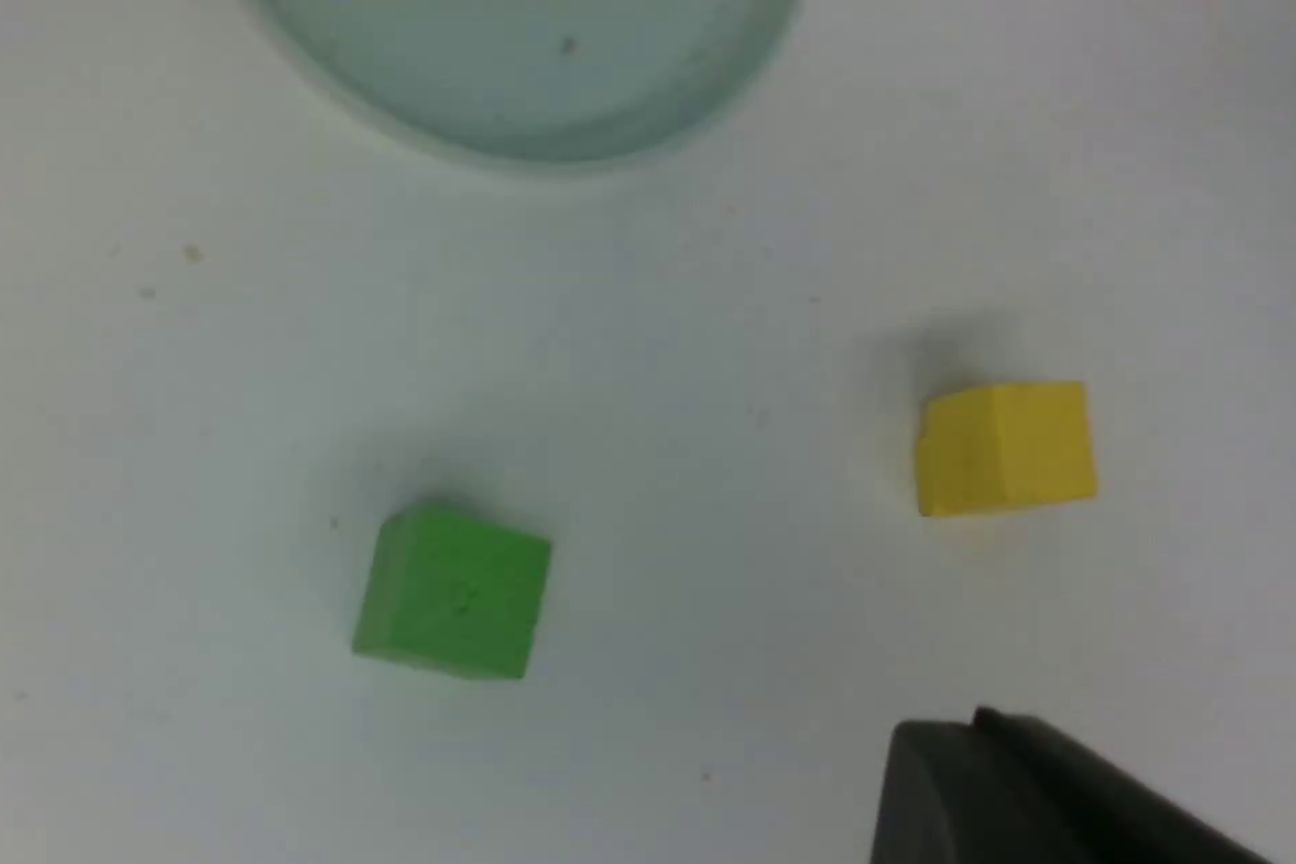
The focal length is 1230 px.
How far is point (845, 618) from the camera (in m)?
0.363
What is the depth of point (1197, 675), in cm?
40.7
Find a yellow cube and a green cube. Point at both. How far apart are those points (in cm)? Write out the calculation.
Yellow cube: at (1003, 447), depth ≈ 34.8 cm
Green cube: at (453, 594), depth ≈ 28.5 cm
Offset in the image plane ≈ 15.8 cm
Depth offset = 34.8 − 28.5 = 6.3 cm
Total distance = √(offset in the image plane² + depth offset²) = √(15.8² + 6.3²) = 17.0 cm
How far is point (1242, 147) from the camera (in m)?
0.455
